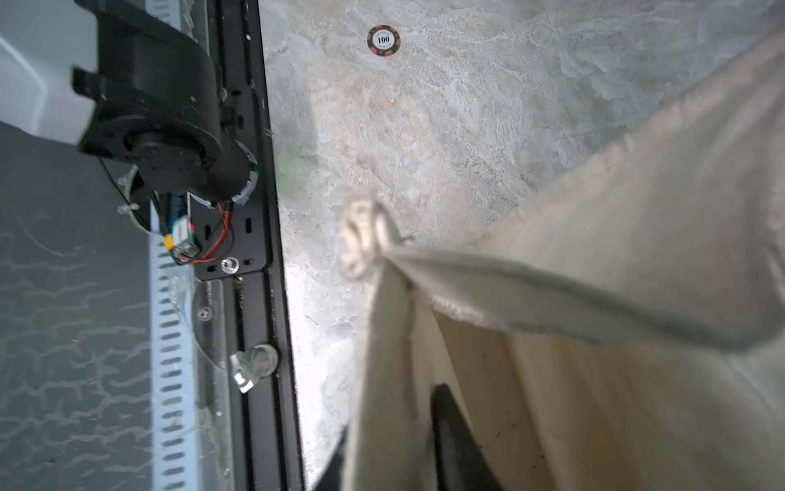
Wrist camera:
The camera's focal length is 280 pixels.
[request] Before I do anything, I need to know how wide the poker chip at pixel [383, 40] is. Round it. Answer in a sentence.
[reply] The real-world width of the poker chip at pixel [383, 40] is close to 0.04 meters.
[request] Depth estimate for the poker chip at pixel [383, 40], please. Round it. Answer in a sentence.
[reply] The estimated depth of the poker chip at pixel [383, 40] from the camera is 0.35 meters.
